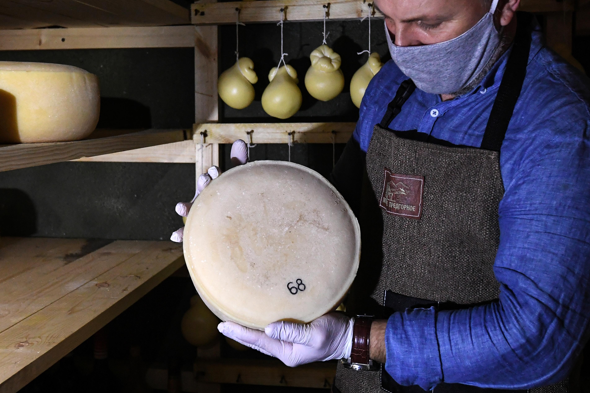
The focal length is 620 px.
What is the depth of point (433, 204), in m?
0.815
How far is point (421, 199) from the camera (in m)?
0.824
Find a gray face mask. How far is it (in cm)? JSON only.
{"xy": [452, 58], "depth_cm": 78.6}
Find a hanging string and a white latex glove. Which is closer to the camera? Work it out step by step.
Hanging string: pixel (281, 38), depth ≈ 129.9 cm
White latex glove: pixel (298, 339), depth ≈ 73.8 cm
Depths: 73.8 < 129.9
Answer: white latex glove
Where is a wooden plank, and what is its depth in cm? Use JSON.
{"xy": [339, 7], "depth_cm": 120.9}
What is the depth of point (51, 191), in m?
1.450
